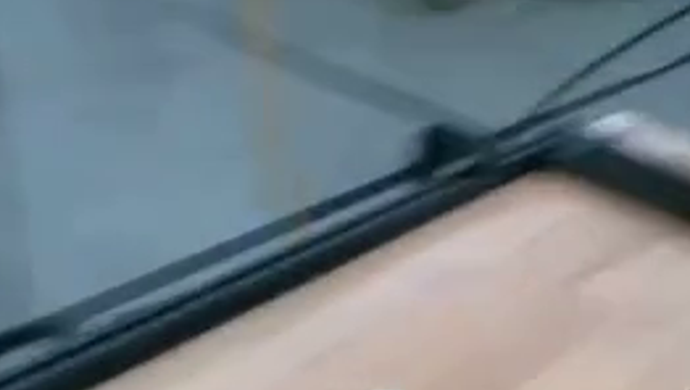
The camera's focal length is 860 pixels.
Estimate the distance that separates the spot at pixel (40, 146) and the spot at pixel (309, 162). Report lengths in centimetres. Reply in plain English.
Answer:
A straight line from the spot at pixel (40, 146) to the spot at pixel (309, 162) would be 80.4cm long.
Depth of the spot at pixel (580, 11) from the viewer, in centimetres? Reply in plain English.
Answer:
Seen from the camera, the spot at pixel (580, 11) lies at a depth of 463.2cm.
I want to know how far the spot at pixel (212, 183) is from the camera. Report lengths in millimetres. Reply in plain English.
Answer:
The camera is separated from the spot at pixel (212, 183) by 2580mm.
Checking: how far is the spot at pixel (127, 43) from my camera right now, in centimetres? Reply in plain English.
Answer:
From the lens, the spot at pixel (127, 43) is about 361.4cm away.
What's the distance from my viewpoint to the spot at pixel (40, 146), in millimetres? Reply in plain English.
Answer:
The distance from the camera to the spot at pixel (40, 146) is 2739mm.
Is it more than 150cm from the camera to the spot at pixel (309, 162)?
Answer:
Yes
